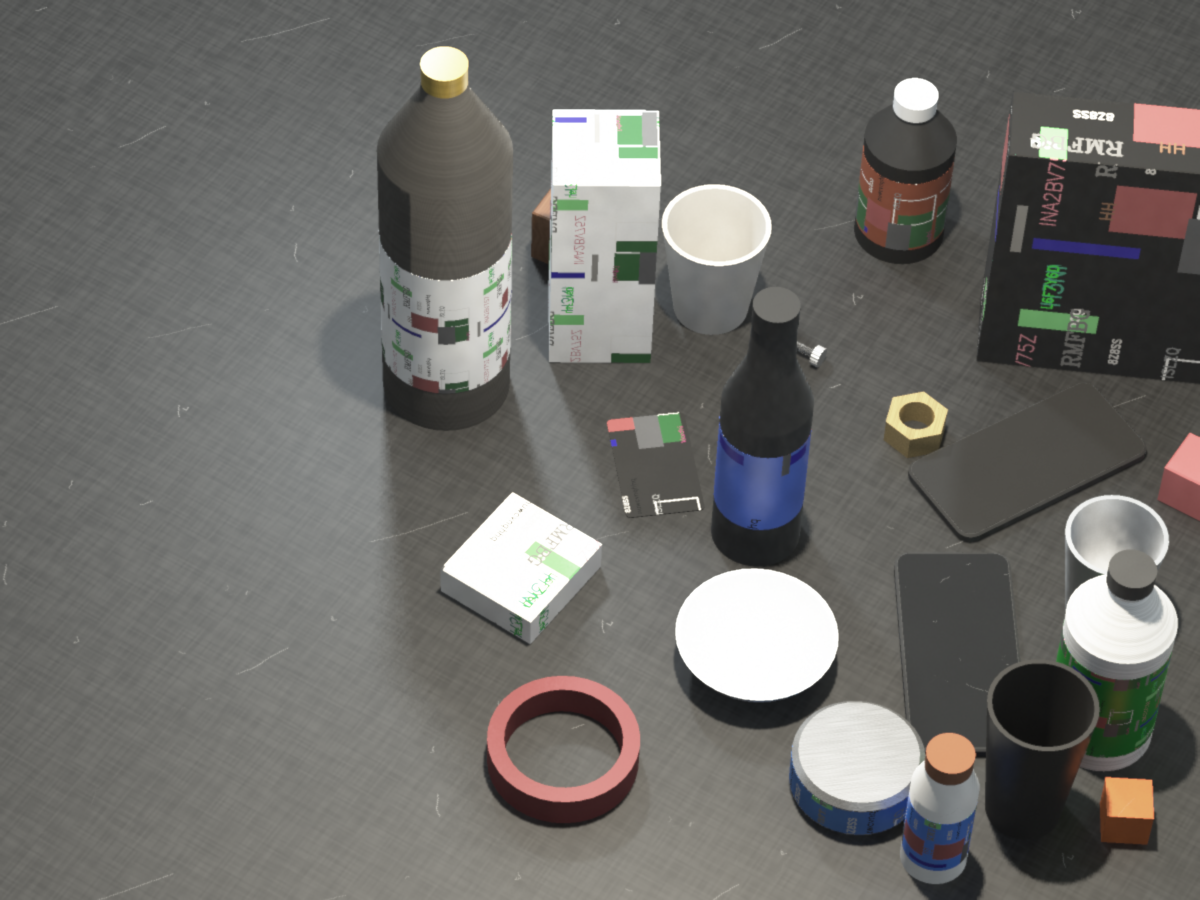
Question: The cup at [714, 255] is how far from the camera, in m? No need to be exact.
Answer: 2.7 m

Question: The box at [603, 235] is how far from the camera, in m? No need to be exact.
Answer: 2.6 m

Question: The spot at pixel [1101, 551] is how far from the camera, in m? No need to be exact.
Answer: 2.6 m

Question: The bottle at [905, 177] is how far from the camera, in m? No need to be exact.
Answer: 2.7 m

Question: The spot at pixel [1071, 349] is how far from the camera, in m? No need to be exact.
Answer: 2.7 m

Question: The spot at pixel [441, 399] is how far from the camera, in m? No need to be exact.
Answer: 2.6 m

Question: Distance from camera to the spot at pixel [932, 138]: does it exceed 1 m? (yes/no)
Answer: yes

